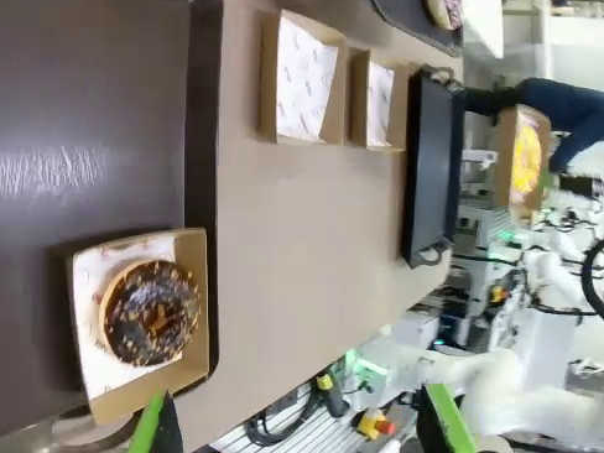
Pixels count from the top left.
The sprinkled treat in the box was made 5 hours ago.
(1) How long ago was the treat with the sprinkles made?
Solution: 5 hours ago
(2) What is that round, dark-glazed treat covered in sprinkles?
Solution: Donut
(3) Range to the chocolate donut located at x=149, y=311, in centimeters? Leave out the unit.
Solution: 34.1
(4) Tell me how far into the scene the spot at x=410, y=295 sits, measured from the camera. In centimeters, please. Leave out the unit.
Solution: 90.6
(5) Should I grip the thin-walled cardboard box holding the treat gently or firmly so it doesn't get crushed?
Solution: Gently
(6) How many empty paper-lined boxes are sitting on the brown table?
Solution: There are two empty boxes on the table.
